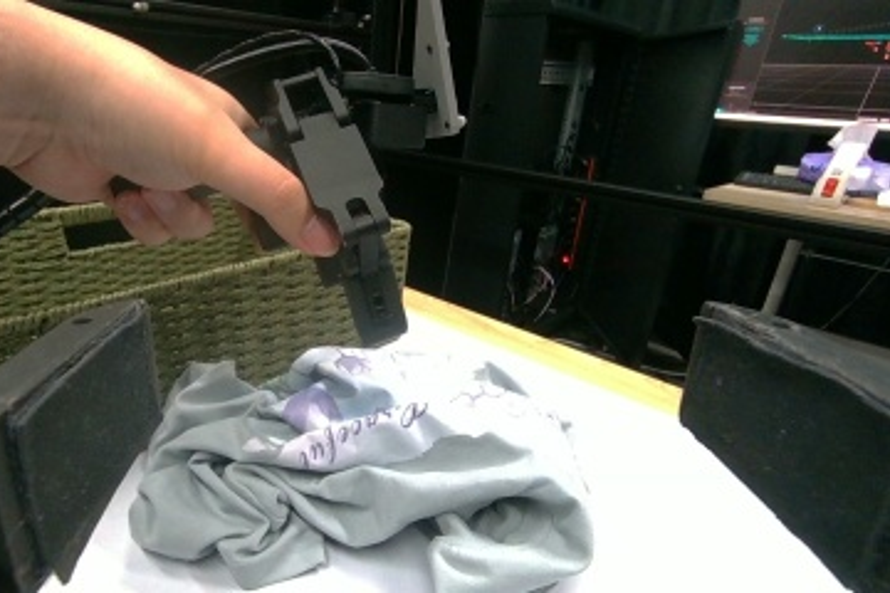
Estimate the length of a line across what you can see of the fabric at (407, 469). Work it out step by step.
Actual size ≈ 22.9 cm
Edge pixels: (148, 464), (580, 474)
Size in pixels = √((580 - 148)² + (474 - 464)²) = 432 px
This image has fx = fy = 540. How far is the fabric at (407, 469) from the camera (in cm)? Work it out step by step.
Depth = focal length · actual size / size in pixels = 540 · 22.9 / 432 = 28.6 cm
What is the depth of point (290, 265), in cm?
41.7
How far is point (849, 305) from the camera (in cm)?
141.5
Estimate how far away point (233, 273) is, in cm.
38.1
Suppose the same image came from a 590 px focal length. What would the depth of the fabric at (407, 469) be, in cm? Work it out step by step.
Depth = focal length · actual size / size in pixels = 590 · 22.9 / 432 = 31.3 cm
